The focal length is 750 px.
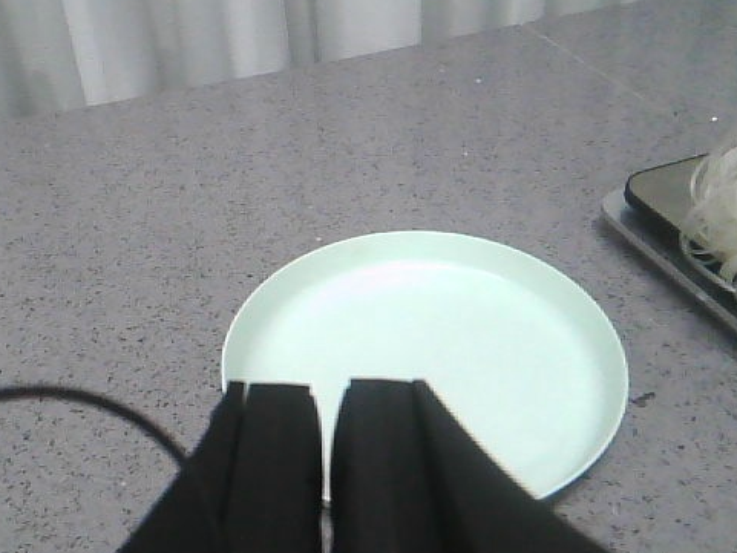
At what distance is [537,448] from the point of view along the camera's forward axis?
32.5cm

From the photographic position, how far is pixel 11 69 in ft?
2.00

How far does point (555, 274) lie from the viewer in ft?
1.26

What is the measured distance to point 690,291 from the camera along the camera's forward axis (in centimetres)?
38.1

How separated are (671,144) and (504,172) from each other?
11.9 centimetres

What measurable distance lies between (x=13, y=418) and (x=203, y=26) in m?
0.41

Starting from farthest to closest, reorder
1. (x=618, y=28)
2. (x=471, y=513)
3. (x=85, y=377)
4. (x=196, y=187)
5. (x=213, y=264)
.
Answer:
(x=618, y=28) → (x=196, y=187) → (x=213, y=264) → (x=85, y=377) → (x=471, y=513)

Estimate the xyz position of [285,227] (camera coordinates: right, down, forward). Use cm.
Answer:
(-5.2, -3.1, 46.4)

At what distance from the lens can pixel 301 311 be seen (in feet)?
1.29

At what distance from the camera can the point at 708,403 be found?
1.135 ft

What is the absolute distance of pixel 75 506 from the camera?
1.018ft

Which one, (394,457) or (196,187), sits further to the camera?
(196,187)

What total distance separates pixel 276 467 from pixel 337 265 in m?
0.32

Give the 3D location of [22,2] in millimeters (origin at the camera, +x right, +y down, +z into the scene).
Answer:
(-279, -221, 591)

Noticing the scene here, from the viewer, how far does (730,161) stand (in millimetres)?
350

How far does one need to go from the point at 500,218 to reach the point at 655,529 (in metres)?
0.21

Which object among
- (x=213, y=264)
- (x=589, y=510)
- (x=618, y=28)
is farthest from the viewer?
(x=618, y=28)

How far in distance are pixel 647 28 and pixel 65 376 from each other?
0.59 meters

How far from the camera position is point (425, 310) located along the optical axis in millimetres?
395

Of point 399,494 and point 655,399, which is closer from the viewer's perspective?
point 399,494

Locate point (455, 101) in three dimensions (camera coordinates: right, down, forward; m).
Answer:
(0.068, -0.137, 0.593)

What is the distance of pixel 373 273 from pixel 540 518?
0.34 meters

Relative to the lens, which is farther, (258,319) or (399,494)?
(258,319)
